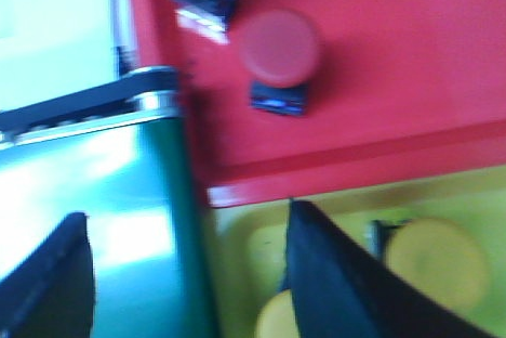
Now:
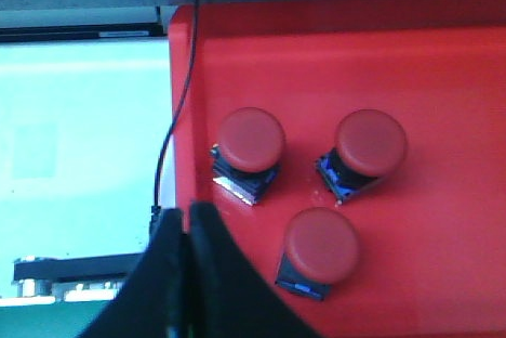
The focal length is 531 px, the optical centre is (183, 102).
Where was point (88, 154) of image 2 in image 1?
[44, 7]
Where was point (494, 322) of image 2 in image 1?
[498, 111]
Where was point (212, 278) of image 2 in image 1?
on the gripper
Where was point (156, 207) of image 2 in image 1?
[117, 48]
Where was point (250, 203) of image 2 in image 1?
[220, 28]
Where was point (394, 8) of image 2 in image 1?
out of view
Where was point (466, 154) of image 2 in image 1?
out of view
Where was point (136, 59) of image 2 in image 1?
out of view
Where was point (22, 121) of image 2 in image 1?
out of view
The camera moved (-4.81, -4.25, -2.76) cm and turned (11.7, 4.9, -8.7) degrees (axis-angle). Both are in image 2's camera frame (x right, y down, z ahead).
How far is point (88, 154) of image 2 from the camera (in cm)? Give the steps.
Match in image 1: (44, 7)
Lens distortion: small
Corrected for the turn = (44, 7) rotated by (-11.7, -4.9, 8.7) degrees = (6, 92)
Disparity in x = 6 - 88 = -82 px
Pixels from centre = 6 - 183 = -177 px
Depth = (focal length · move right - pixels from centre · move ahead) / disparity = (531 · (-4.81) - (-177) · (-2.76)) / (-82) = (-2554.11 - 488.52) / (-82) = -3042.63 / (-82) = 37.1 cm
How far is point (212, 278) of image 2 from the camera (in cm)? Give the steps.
Match in image 1: it moves with the camera, so can't triangulate
Depth by eye ≈ 8.5 cm
